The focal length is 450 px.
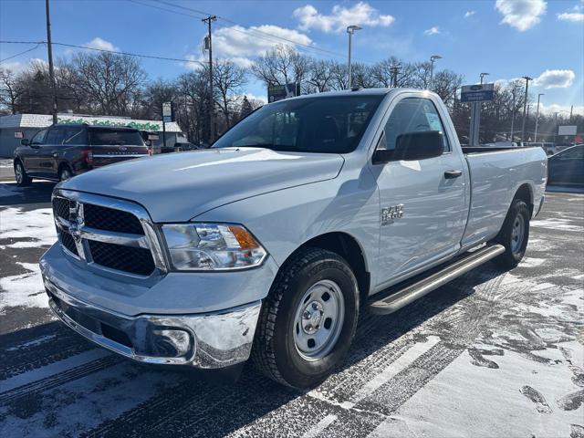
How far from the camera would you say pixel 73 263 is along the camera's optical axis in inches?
108

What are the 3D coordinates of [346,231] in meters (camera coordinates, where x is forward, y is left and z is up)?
(2.81, -0.34, -0.08)

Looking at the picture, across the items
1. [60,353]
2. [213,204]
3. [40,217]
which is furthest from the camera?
[40,217]

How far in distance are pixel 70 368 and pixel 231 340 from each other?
1.52m

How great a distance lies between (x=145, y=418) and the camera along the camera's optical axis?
2541 mm

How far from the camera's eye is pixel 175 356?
7.25 feet

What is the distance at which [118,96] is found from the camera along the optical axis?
78688mm

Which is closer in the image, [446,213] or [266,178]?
[266,178]

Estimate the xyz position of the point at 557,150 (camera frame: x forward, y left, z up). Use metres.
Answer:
(47.50, -27.84, 7.24)

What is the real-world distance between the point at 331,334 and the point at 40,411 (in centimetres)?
178

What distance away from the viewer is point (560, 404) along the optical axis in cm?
268

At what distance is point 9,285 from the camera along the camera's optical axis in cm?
479

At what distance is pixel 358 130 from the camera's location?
3.32 meters

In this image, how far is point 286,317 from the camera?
2.47 meters

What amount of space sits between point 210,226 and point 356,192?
1053 mm

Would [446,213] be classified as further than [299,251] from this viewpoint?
Yes

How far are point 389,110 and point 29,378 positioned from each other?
3140mm

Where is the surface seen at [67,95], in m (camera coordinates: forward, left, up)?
(67.62, 33.49, 18.49)

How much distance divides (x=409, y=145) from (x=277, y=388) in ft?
6.13

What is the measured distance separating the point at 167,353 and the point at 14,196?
1187cm

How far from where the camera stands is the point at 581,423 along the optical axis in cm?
249

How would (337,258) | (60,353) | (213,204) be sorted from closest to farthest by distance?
(213,204), (337,258), (60,353)

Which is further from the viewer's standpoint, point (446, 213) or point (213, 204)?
point (446, 213)
